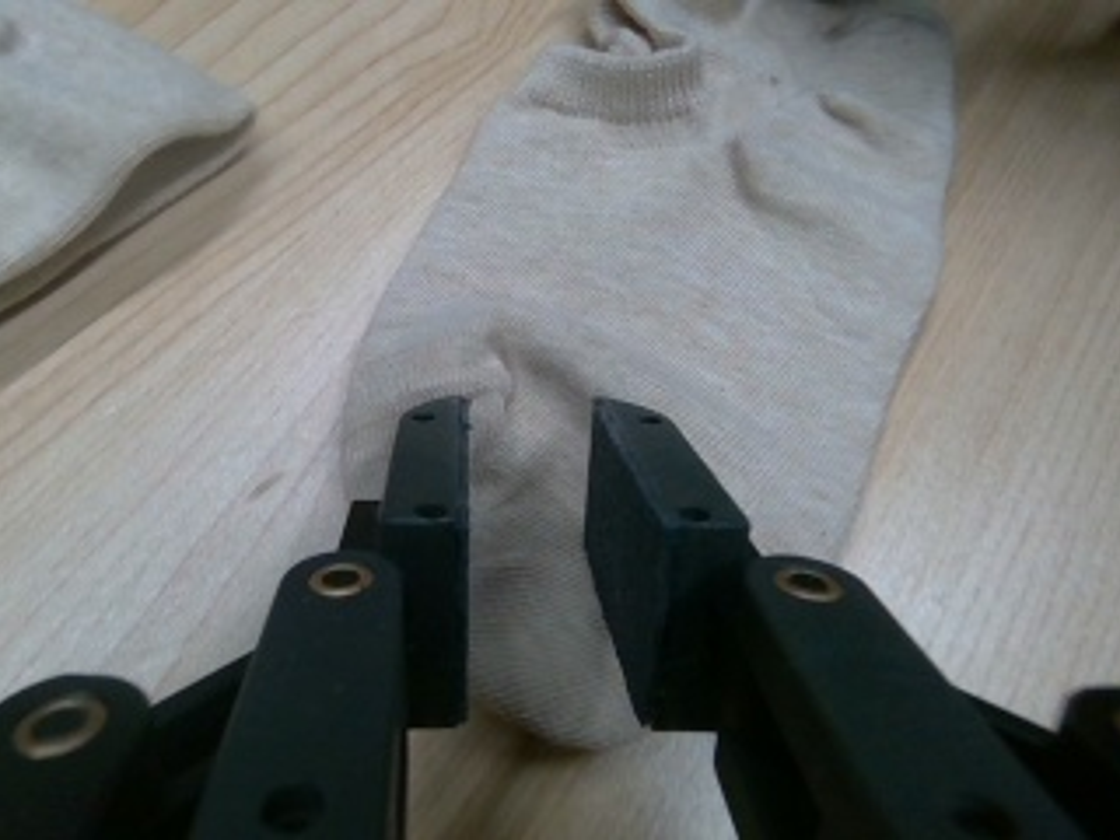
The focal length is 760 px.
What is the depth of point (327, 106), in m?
0.152
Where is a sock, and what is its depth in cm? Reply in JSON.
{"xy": [673, 260], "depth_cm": 12.9}
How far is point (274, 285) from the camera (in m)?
0.132
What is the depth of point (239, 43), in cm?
15.9
